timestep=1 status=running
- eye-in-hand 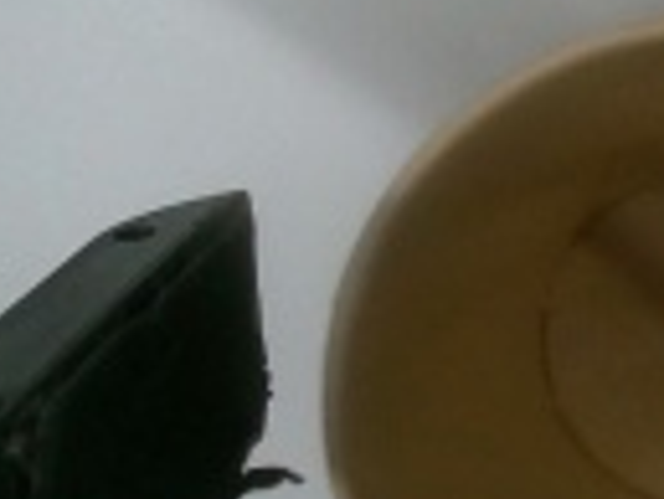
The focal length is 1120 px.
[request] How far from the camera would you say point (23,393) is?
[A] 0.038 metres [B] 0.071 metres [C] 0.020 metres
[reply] B
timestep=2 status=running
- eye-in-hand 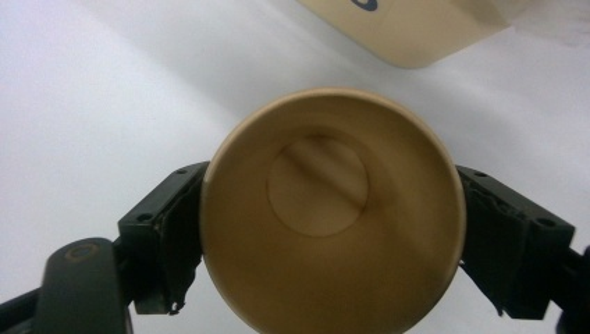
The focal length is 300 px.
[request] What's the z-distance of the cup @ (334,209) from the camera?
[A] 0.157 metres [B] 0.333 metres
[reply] A
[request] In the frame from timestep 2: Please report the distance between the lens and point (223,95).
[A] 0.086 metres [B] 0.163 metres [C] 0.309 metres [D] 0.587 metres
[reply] B
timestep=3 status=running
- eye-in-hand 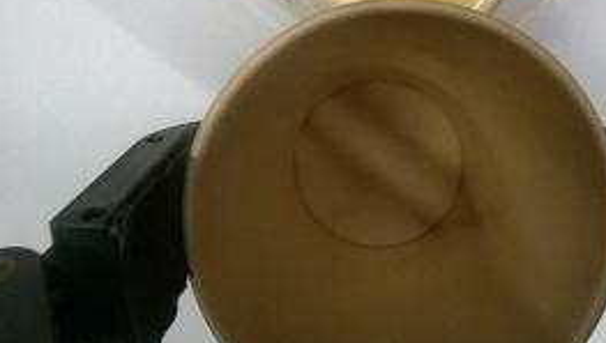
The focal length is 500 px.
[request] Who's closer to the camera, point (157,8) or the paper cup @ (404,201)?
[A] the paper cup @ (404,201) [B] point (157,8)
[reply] A
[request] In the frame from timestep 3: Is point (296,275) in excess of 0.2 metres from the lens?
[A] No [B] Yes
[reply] A
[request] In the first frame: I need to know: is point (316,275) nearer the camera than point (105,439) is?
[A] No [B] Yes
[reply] A
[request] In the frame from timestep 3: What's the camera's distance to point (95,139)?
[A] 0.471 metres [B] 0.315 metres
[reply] B
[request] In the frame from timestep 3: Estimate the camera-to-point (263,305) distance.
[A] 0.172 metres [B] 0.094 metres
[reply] B
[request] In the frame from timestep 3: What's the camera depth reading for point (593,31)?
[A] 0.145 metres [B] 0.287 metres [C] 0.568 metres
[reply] B
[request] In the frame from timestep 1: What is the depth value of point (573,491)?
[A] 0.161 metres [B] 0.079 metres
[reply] A
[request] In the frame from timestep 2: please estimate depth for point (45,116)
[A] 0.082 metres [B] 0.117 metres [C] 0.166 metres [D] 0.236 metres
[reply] C
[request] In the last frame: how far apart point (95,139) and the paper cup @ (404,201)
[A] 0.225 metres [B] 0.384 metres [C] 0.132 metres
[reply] A
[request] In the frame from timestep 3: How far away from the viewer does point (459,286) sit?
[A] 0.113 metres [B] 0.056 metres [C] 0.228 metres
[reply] A
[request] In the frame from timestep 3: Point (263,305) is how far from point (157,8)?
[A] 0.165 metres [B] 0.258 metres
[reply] B
